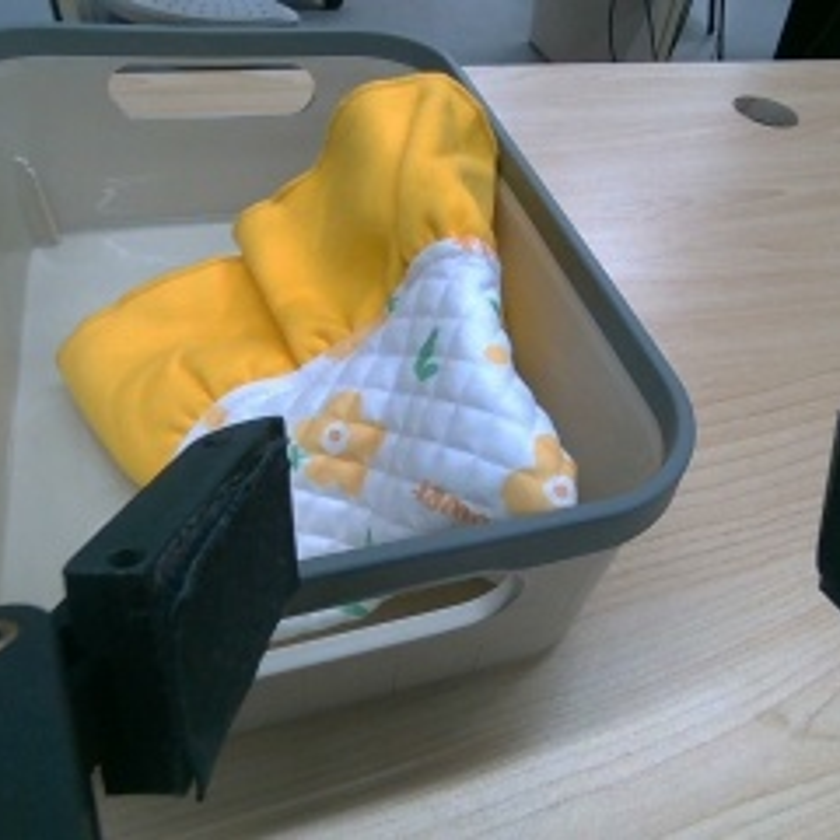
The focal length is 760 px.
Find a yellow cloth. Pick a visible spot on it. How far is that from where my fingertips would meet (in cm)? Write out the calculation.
Where the fingertips would meet: pixel (548, 463), depth ≈ 11.2 cm
Yellow cloth: pixel (236, 320), depth ≈ 26.7 cm
Ahead = object depth - fingertip depth = 26.7 - 11.2 = 15.5 cm
Right of the fingertips ≈ -9.5 cm
Down from the fingertips ≈ -4.1 cm
Distance = √(ahead² + right² + down²) = √(15.5² + (-9.5)² + (-4.1)²) = 18.6 cm
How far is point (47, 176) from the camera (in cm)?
31.7
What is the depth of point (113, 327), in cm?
26.2
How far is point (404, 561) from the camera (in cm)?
15.0
